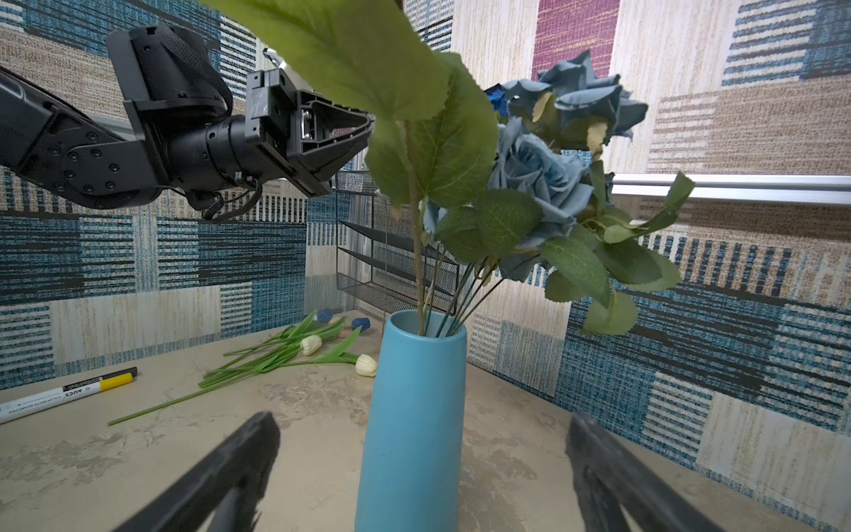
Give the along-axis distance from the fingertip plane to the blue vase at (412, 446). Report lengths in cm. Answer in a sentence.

In the gripper's forward direction, the gap from the tips to the blue vase at (412, 446) measures 8.7cm.

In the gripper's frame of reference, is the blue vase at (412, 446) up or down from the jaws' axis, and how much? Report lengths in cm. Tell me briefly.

You'd move 13.9cm down.

